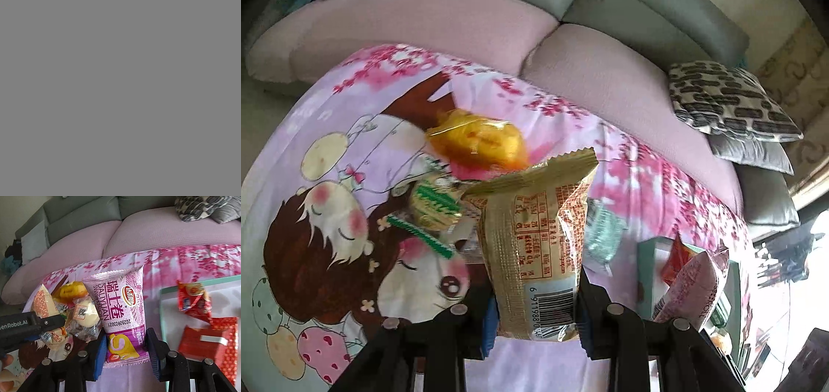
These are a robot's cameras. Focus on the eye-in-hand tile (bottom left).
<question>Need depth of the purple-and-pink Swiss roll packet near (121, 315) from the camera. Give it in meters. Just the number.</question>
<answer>0.104</answer>
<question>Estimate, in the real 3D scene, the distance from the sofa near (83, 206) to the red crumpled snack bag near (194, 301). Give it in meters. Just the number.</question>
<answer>1.086</answer>
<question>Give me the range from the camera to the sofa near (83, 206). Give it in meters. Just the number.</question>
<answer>0.818</answer>
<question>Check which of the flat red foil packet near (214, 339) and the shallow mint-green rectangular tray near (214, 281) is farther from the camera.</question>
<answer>shallow mint-green rectangular tray</answer>
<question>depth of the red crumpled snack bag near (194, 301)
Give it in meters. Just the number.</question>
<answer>0.150</answer>
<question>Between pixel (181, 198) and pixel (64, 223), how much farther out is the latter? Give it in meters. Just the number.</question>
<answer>0.503</answer>
